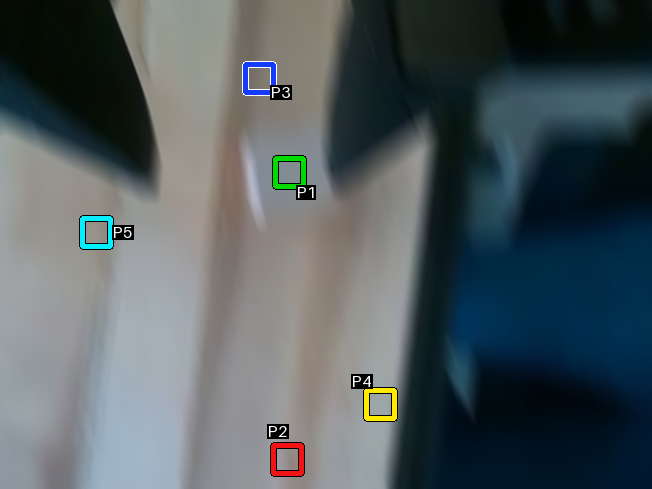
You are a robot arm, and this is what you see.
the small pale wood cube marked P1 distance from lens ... 16.4 centimeters
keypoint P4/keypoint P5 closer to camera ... Keypoint P5
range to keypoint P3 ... 18.5 centimeters
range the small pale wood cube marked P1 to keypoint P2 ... 12.7 centimeters
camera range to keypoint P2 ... 19.6 centimeters
